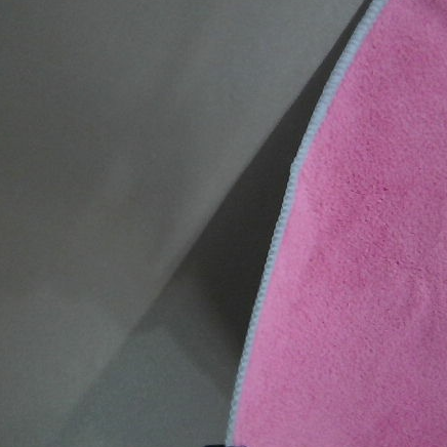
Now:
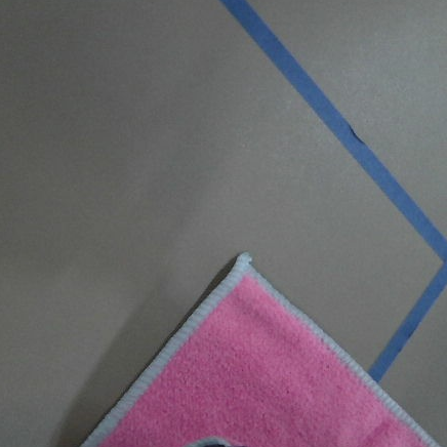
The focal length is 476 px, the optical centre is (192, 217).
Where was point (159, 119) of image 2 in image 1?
out of view
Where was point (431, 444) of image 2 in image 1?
out of view
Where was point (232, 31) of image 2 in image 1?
out of view
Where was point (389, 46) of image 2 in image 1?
out of view
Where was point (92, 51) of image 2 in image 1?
out of view
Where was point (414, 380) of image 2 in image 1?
out of view
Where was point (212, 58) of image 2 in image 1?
out of view
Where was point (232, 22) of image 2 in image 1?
out of view
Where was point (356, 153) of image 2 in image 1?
out of view
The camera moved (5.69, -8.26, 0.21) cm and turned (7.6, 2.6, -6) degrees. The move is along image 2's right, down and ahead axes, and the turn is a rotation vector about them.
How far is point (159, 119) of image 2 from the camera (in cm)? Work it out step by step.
Match in image 1: out of view, so can't triangulate
Estimated depth ≈ 21.3 cm
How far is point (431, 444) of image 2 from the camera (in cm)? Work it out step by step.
Match in image 1: out of view, so can't triangulate
Estimated depth ≈ 26.9 cm
